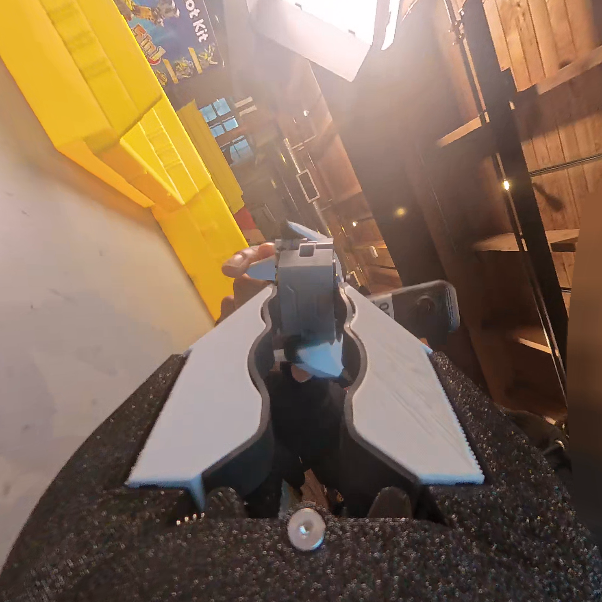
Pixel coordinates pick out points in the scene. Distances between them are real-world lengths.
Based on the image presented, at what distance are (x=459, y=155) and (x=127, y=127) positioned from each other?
394.5cm

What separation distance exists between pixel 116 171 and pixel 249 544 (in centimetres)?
36.3

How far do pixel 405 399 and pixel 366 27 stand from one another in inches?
26.81

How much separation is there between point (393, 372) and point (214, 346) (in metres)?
0.052

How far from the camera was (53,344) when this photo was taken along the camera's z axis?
0.162 m

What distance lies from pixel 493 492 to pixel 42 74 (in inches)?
15.89

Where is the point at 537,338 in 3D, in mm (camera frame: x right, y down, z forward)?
(2722, 455, 3598)

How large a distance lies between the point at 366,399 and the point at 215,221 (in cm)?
47.4

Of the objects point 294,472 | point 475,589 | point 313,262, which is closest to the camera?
point 475,589

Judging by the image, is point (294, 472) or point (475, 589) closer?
point (475, 589)

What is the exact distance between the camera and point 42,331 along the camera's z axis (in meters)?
0.160

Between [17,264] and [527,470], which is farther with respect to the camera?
[17,264]

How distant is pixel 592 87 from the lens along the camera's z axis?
7.560 feet

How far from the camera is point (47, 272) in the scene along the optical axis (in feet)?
0.624

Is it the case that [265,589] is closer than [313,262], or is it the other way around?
[265,589]

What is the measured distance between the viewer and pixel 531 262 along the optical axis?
117.75 inches

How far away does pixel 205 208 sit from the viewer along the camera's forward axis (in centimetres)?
50.5

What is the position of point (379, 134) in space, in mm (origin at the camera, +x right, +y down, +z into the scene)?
(951, -1943, 3996)

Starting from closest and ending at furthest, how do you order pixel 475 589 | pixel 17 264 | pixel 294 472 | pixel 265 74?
pixel 475 589 → pixel 17 264 → pixel 294 472 → pixel 265 74

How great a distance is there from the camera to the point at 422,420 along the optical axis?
0.237ft

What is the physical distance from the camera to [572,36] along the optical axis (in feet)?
7.613

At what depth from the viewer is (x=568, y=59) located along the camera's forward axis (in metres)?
2.402

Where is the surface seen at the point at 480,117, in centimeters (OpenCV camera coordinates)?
(154.9, -154.2, 283.7)
